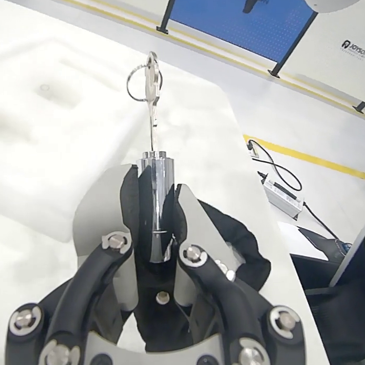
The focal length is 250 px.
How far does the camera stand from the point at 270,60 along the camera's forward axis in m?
3.132

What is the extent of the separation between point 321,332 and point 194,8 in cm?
303.9

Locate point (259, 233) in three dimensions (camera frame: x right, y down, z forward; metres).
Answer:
(0.101, 0.067, 0.341)

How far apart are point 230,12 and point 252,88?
34.53 inches

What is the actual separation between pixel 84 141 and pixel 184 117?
0.250 metres

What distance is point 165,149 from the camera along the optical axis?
1.225ft

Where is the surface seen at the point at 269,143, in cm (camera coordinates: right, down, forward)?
(65.9, -29.4, 198.4)

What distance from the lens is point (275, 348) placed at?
6.6cm

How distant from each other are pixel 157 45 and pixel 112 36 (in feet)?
1.573

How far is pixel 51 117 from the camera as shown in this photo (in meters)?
0.261

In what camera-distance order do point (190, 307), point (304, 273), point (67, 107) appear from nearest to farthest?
point (190, 307) → point (67, 107) → point (304, 273)

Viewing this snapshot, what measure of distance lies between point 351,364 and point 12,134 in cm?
86.0

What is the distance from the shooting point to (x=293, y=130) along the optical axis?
2.305m

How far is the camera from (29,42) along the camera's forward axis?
342 millimetres

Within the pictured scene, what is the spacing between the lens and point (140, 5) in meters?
2.659

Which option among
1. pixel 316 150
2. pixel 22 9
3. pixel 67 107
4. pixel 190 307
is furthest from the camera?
pixel 316 150

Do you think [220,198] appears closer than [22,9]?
Yes

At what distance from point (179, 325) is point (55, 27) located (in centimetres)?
59.1

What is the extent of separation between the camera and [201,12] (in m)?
2.724

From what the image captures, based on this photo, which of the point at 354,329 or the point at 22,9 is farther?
the point at 354,329

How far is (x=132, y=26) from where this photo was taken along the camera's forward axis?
8.538 feet

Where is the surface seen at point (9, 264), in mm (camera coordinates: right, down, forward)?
(-134, 63, 178)

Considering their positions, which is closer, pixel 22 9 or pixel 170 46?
pixel 22 9
